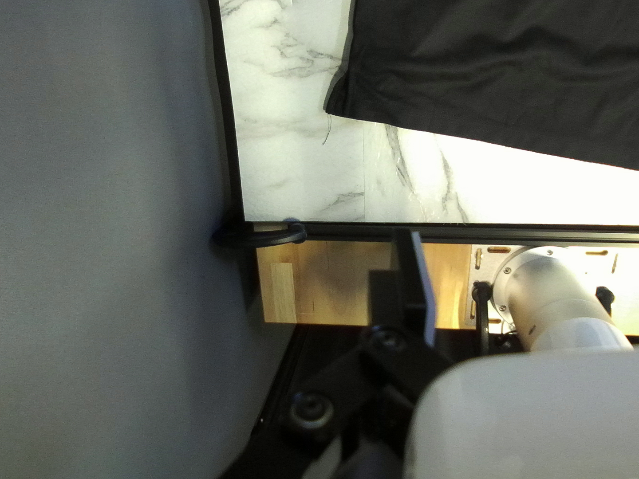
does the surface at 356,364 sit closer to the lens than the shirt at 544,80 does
Yes
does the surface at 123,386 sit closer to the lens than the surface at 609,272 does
Yes
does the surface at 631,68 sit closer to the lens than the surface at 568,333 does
No
